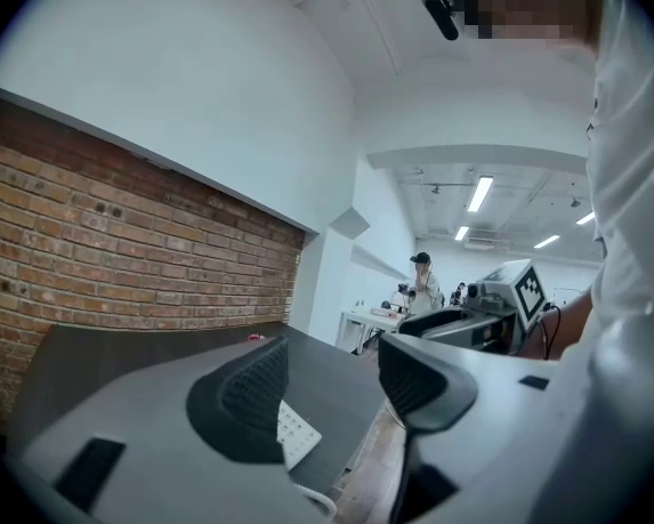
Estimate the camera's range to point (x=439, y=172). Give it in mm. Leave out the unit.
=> 2377
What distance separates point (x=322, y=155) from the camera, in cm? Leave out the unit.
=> 109.2
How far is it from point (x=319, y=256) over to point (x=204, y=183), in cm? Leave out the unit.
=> 79.8
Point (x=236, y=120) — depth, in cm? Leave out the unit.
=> 57.2
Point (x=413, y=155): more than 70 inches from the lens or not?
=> No
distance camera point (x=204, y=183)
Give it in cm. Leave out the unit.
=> 59.5
